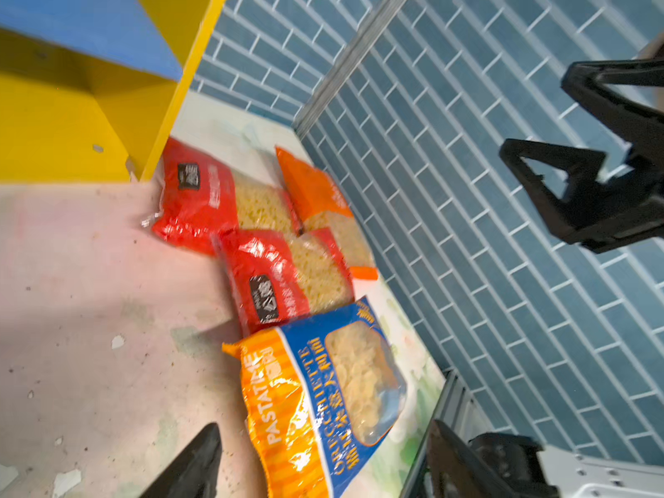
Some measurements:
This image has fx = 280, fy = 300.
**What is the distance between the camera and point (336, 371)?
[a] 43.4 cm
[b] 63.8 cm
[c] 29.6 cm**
[c] 29.6 cm

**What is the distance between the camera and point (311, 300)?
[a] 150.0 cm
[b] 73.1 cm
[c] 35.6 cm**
[c] 35.6 cm

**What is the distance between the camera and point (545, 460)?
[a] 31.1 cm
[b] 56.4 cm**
[a] 31.1 cm

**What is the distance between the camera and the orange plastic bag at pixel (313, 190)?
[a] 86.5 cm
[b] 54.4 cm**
[b] 54.4 cm

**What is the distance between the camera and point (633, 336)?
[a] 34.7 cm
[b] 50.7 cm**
[b] 50.7 cm

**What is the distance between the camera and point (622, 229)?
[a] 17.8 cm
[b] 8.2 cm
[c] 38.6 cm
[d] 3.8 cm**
[a] 17.8 cm

